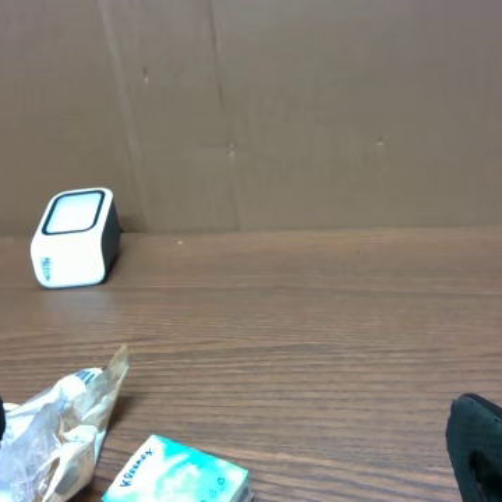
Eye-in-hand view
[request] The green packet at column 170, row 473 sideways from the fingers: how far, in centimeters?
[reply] Maybe 3.7 cm left.
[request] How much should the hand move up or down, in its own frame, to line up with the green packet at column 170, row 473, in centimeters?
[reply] You'd move 15.9 cm down.
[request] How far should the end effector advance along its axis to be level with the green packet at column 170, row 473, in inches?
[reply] Looks like 4.5 in.
